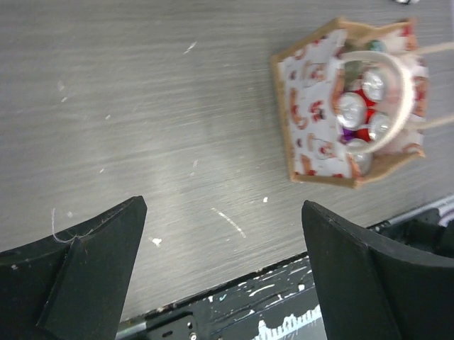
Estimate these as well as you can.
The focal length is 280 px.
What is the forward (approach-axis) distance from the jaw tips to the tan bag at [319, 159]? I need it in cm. 20 centimeters
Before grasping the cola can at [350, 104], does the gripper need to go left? no
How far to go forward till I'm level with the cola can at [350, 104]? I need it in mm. 241 millimeters
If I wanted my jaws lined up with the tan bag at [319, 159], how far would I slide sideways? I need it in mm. 142 millimeters right
